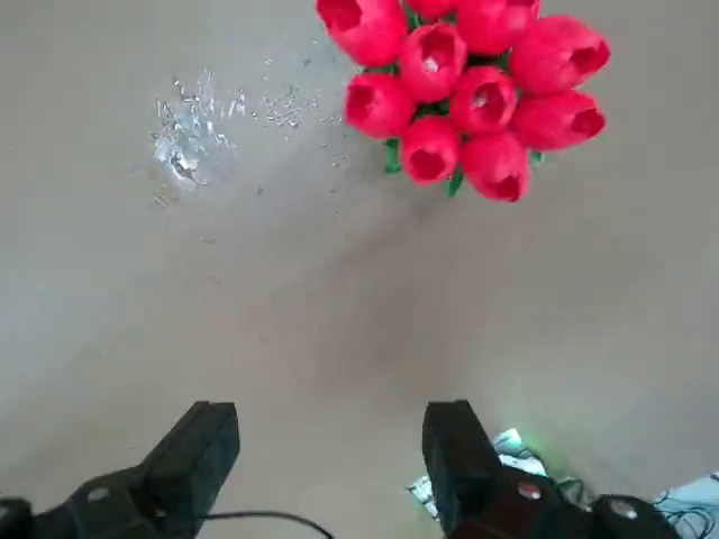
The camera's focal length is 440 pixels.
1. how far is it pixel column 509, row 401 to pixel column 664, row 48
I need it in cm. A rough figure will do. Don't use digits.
Fifty centimetres
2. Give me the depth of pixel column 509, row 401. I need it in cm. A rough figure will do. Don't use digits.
Sixty-six centimetres
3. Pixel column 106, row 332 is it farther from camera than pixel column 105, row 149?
Yes
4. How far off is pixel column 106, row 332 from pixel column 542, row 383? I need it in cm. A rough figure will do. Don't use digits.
Sixty-three centimetres
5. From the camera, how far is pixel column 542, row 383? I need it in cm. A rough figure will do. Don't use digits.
Sixty-six centimetres
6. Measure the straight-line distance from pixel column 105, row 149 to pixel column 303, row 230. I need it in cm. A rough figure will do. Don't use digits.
Twenty-five centimetres
